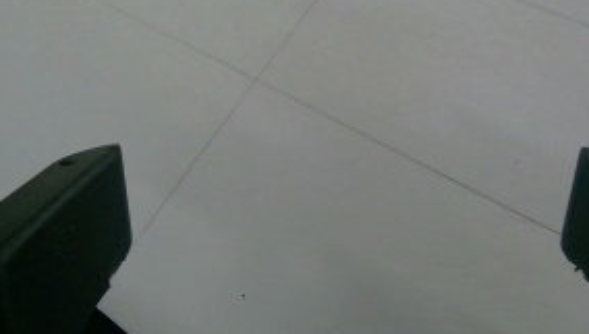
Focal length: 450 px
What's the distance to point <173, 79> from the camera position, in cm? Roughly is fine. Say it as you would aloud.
Twenty centimetres.
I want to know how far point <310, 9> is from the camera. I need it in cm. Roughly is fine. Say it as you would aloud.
Twenty-one centimetres.
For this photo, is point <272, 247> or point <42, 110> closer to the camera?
Point <272, 247>.
